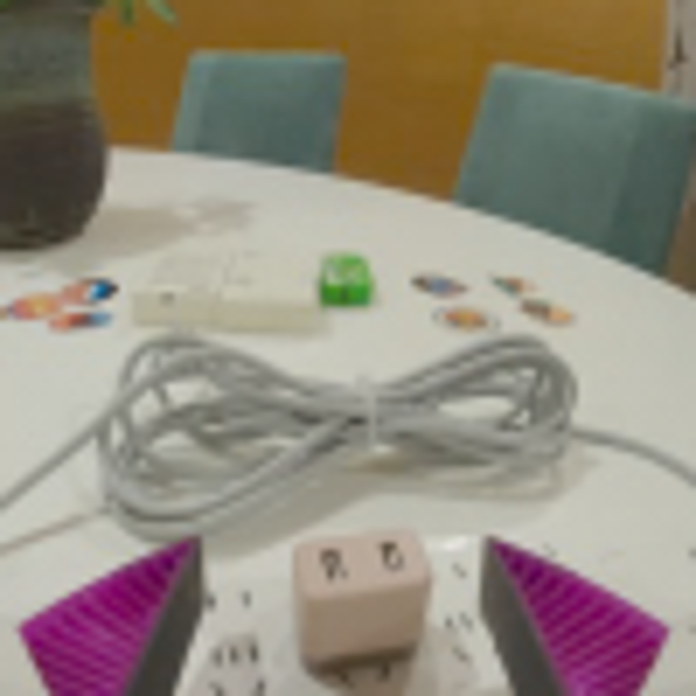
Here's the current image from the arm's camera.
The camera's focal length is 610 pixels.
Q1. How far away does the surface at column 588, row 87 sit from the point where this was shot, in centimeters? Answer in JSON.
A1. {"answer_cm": 104.0}

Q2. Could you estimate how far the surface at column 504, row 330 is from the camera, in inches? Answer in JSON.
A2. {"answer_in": 20.1}

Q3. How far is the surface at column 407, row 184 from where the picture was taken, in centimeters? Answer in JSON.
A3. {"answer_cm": 260.3}

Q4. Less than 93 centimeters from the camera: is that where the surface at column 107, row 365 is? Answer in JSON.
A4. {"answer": true}

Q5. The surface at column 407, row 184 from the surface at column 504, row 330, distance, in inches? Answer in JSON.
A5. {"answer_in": 87.1}

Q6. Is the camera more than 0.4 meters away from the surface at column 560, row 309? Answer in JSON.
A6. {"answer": true}

